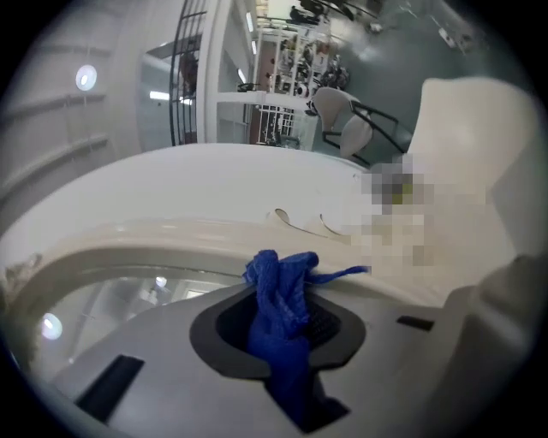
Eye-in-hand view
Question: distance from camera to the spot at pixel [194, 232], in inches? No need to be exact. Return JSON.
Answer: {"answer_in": 5}

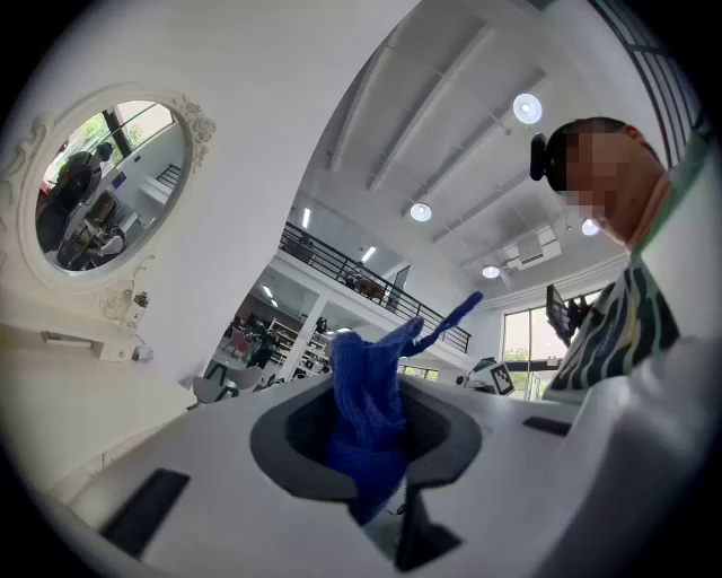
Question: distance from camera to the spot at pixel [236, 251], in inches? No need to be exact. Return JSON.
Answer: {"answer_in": 43}

